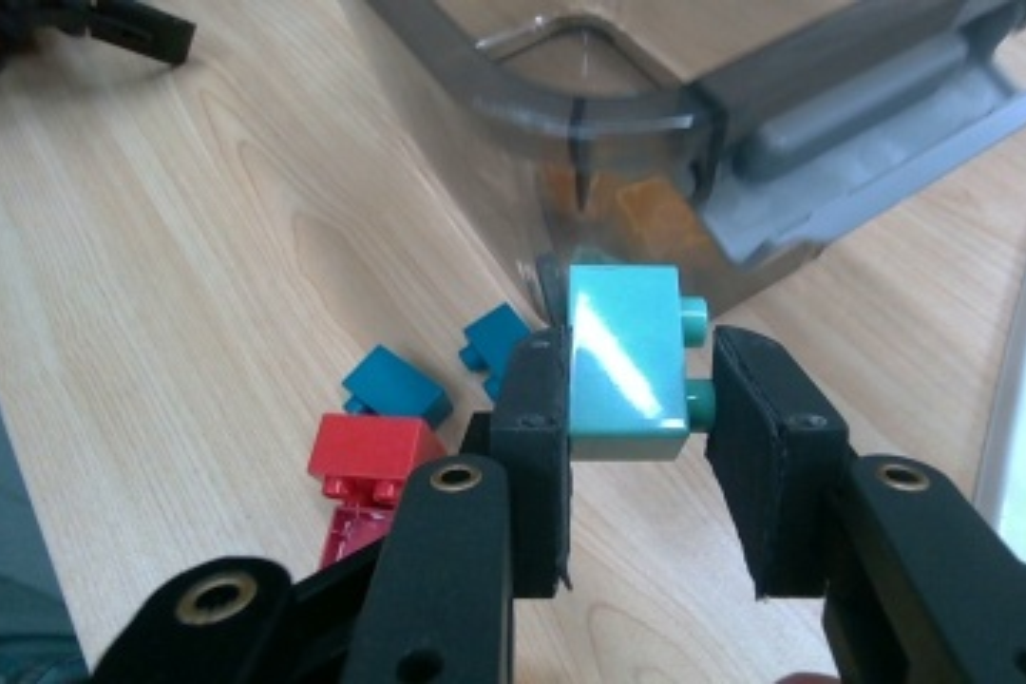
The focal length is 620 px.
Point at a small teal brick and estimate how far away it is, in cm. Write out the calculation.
Position in the image: (394, 391)
Edge pixels: (350, 376), (443, 392)
Size in pixels = sqrt((443 - 350)^2 + (392 - 376)^2) = 94 px
True size ≈ 3.3 cm
Depth = focal length * true size / size in pixels = 620 * 3.3 / 94 = 21.8 cm
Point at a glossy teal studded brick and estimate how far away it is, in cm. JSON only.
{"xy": [636, 408], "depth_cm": 9.0}
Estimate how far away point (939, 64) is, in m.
0.138
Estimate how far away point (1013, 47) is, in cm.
30.6
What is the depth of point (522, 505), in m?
0.074
